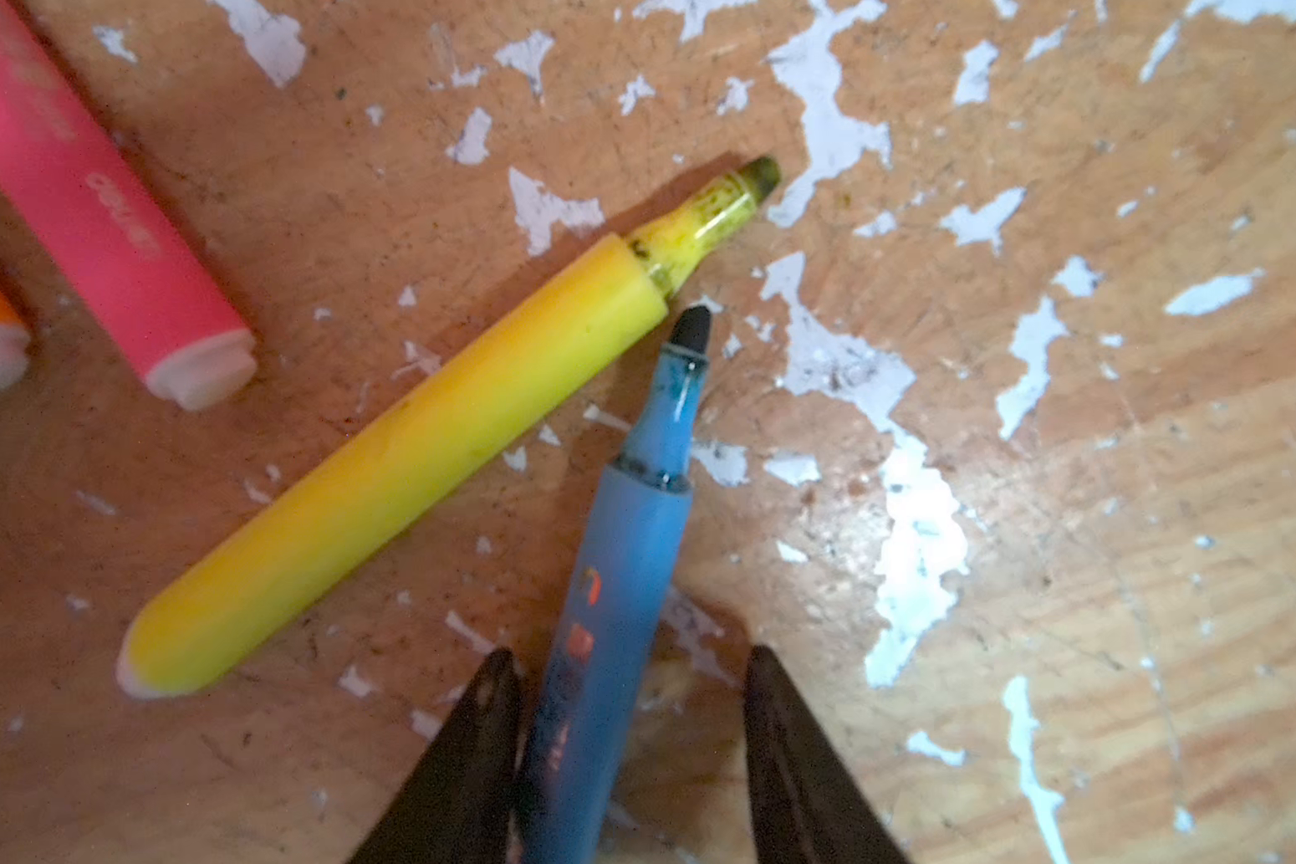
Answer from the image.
To keep the stubby translucent cap at pixel (208, 367) from colliding with the blue pen at pixel (643, 493), which sideways direction in the image should it not be moved, right or left?
right
If the pink pen at pixel (41, 144) were pushed to the left in the image, would it end up nearer the photo's centre?
no
Shifting my gaze from the pink pen at pixel (41, 144) to the yellow pen at pixel (588, 315) in this shot, do my eyes move right or left?
right
If the yellow pen at pixel (588, 315) and the stubby translucent cap at pixel (208, 367) were swept rightward together in the camera's view, which of the yellow pen at pixel (588, 315) or the stubby translucent cap at pixel (208, 367) would be at the back, liable to be bumped from behind?
the stubby translucent cap
